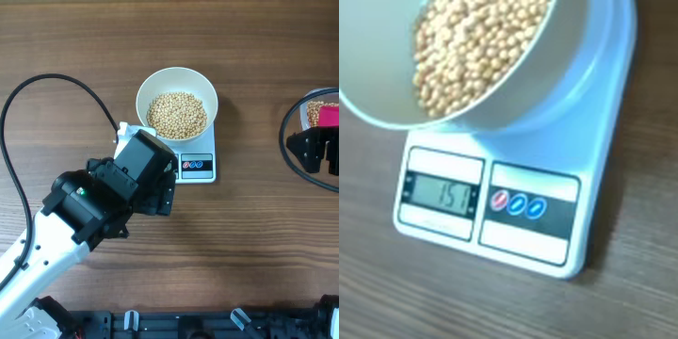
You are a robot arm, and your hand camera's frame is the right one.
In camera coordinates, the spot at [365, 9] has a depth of 39.6 cm.
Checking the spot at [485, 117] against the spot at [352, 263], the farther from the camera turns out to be the spot at [352, 263].
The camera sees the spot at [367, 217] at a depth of 47.7 cm.
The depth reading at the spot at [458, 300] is 41.2 cm.
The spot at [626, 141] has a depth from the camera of 36.5 cm.
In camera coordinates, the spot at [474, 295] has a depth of 40.5 cm.
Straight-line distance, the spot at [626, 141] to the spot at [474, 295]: 14.6 cm.
